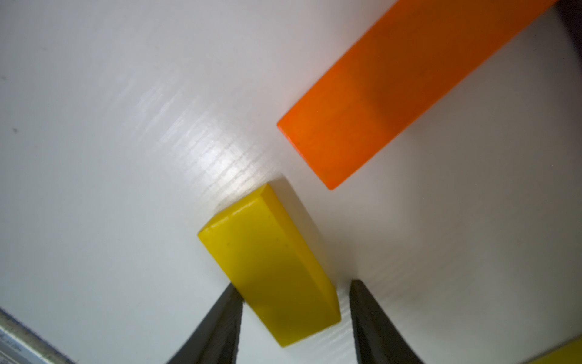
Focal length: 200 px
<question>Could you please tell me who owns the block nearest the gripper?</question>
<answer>I'm sorry, but I can't tell who owns it from a photo.</answer>
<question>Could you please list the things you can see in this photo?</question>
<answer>I can see a yellow block, an orange block, two dark gripper fingertips, part of another yellow object, a dark object at the top right corner and a pale surface.</answer>
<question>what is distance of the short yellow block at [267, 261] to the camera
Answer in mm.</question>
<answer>74 millimeters.</answer>
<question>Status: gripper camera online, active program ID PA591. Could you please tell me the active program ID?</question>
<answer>The active program ID is PA591.</answer>
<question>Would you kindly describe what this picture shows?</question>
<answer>The picture shows a close view of a yellow block by the dark tips of a gripper, with a longer orange block nearby on a pale surface.</answer>
